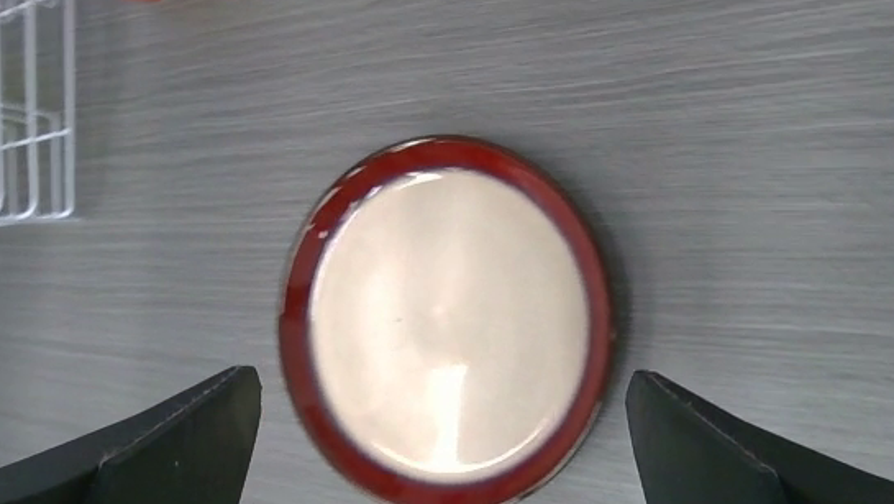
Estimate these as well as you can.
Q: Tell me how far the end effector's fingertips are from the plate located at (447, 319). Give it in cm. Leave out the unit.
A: 20.0
